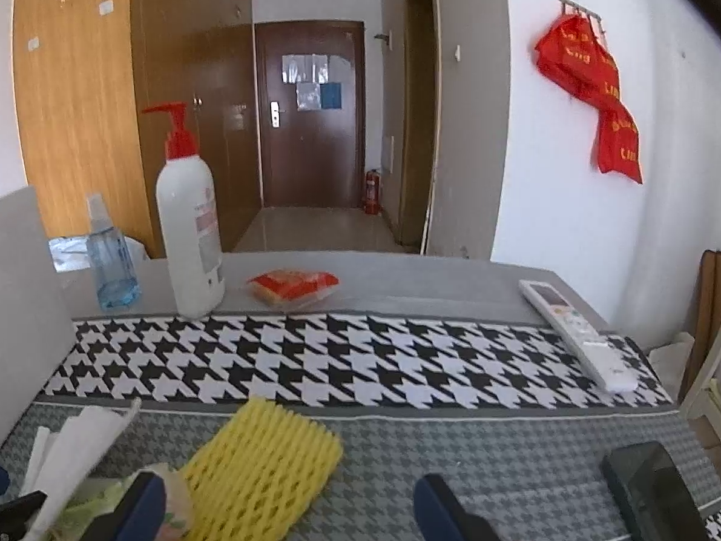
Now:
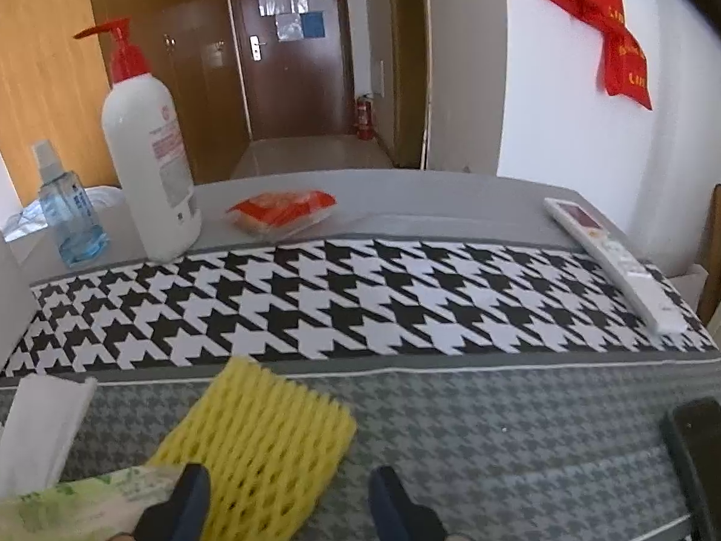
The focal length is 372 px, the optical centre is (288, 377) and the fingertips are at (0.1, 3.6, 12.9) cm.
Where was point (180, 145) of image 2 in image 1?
[215, 221]
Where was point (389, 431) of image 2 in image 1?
[367, 459]
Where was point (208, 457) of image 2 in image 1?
[229, 465]
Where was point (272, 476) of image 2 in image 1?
[280, 481]
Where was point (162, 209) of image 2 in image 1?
[197, 275]
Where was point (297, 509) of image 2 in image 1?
[296, 507]
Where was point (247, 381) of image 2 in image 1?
[263, 413]
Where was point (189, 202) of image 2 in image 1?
[217, 270]
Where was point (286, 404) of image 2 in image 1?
[292, 432]
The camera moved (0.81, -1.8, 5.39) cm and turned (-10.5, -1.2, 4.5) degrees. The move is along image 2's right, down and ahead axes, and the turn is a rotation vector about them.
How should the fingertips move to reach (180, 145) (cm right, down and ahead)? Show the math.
Same point in image 1: (215, 221)
Lens distortion: too large to triangulate
Depth: about 23.4 cm
Right of the camera: about -8.2 cm
Down from the camera: about -17.6 cm
From the fingertips = (right, down, depth) - fingertips = (-8.2, -17.6, 23.4) - (0.1, 3.6, 12.9) = (-8.3, -21.2, 10.5) cm
Would the fingertips close on that exact spot? no
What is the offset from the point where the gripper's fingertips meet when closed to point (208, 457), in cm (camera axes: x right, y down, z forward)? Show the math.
Same point in image 1: (229, 465)
Lens distortion: small
Corrected for the turn = (229, 465) rotated by (10.5, 1.2, -4.5) degrees = (243, 399)
Shift in y = 399 - 457 = -58 px
Pixels from centre = 399 - 377 = 22 px
Depth = (focal length * move down - pixels from centre * move ahead) / shift = (372 * (-1.8) - 22 * 5.39) / (-58) = (-669.6 - 118.58) / (-58) = -788.18 / (-58) = 13.6 cm
Right of the camera = (x - centre x) * depth / focal length = (208 - 288) * 13.6 / 372 = -2.9 cm
Down from the camera = (y - centre y) * depth / focal length = (457 - 377) * 13.6 / 372 = 2.9 cm
From the fingertips = (right, down, depth) - fingertips = (-2.9, 2.9, 13.6) - (0.1, 3.6, 12.9) = (-3.0, -0.7, 0.7) cm
Would the fingertips close on that exact spot? maybe
